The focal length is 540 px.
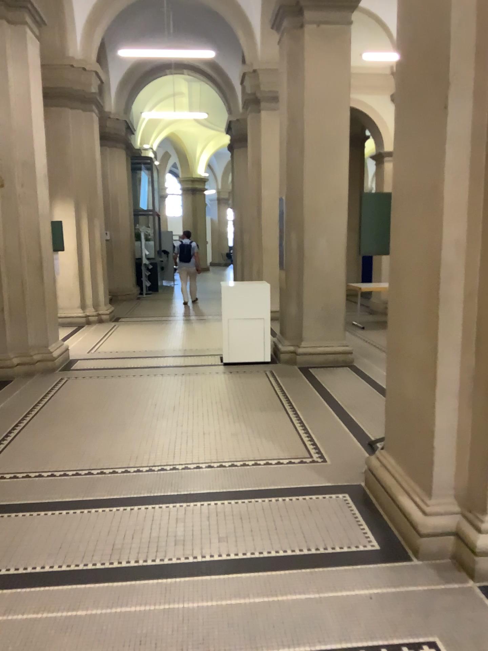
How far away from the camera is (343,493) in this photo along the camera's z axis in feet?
10.6

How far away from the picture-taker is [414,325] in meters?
2.80

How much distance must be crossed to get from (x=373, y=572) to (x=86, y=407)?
10.4ft

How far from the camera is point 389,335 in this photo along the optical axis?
3.08m

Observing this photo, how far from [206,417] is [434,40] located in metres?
3.24

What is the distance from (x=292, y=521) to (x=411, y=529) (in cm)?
63

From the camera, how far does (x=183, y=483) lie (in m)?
3.40

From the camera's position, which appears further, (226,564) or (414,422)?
(414,422)

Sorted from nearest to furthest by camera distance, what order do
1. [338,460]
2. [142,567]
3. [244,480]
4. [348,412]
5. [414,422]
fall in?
[142,567] → [414,422] → [244,480] → [338,460] → [348,412]

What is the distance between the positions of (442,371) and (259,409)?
2486mm

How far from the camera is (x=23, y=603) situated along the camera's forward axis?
228 cm

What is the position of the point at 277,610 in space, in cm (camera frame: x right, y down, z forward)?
(14, 120, 221)

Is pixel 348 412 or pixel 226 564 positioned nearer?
pixel 226 564

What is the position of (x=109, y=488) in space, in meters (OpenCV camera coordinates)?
(-0.83, 1.05, 3.34)

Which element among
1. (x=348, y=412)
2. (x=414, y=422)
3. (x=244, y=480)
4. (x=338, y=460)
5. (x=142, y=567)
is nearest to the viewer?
(x=142, y=567)

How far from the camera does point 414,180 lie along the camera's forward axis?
2.75 meters

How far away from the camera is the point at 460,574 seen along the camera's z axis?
243 centimetres

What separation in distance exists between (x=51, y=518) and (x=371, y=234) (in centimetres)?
257

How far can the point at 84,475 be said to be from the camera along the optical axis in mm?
3518

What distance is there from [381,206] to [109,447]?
2573 mm

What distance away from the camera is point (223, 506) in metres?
3.10

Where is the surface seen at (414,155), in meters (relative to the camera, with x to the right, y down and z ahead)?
(0.87, -0.83, 2.73)
